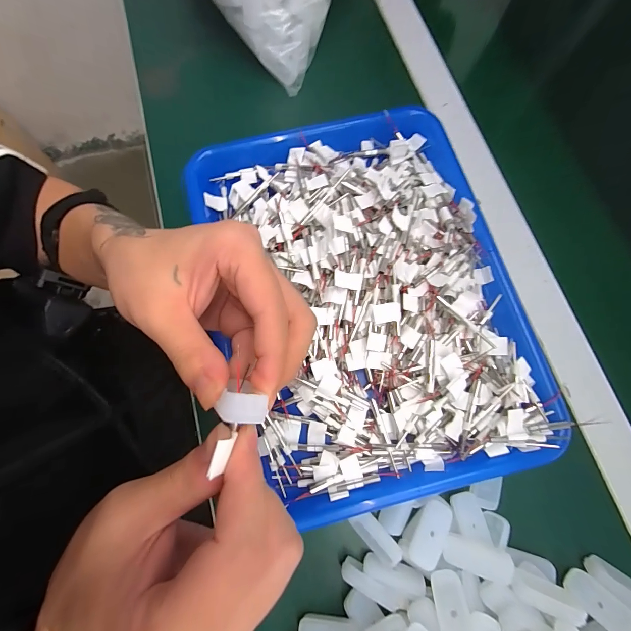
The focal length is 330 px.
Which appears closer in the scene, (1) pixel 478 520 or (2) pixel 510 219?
(1) pixel 478 520

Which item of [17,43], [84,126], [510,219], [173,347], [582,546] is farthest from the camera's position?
[84,126]

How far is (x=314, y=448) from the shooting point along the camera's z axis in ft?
0.836

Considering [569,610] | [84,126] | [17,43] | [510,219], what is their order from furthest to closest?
1. [84,126]
2. [17,43]
3. [510,219]
4. [569,610]

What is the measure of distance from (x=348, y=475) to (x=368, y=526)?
0.037 metres

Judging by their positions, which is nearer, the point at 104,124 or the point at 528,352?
the point at 528,352

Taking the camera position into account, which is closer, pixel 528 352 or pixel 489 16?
pixel 528 352

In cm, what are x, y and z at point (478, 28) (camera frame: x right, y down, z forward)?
(42.1, -74.4, 84.7)

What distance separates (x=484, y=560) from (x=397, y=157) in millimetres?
326

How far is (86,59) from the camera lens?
82.1cm

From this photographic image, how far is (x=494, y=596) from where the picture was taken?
21.7 centimetres

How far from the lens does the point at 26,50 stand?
78.8cm

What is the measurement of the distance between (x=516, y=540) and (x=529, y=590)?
1.46 inches

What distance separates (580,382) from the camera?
0.274 meters

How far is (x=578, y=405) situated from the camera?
27.1cm

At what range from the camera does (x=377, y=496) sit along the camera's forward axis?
23.3cm

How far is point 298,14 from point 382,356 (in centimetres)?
34.6

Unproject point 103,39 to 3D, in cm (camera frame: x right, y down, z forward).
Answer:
(-50.1, -65.3, 77.3)

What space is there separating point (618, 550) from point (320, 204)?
0.345 meters

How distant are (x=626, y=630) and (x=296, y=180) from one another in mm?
411

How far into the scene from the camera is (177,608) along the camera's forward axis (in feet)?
0.339

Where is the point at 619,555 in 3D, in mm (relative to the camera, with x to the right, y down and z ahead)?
(222, 175, 240)

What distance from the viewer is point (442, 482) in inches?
9.19
